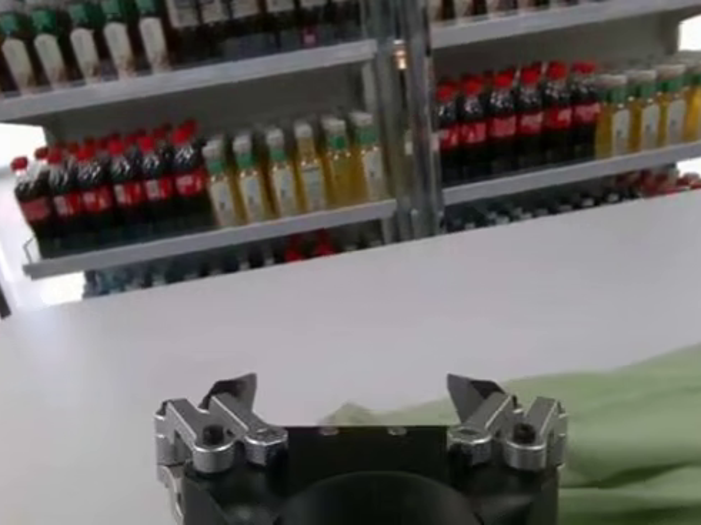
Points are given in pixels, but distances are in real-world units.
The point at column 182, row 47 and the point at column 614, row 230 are 92.6cm apart.
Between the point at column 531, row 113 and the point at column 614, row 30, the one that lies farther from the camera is the point at column 614, row 30.
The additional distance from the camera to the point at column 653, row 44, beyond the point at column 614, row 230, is 93.9cm.
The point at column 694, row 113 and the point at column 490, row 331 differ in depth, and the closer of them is the point at column 490, row 331.
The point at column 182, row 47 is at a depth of 102.0cm.
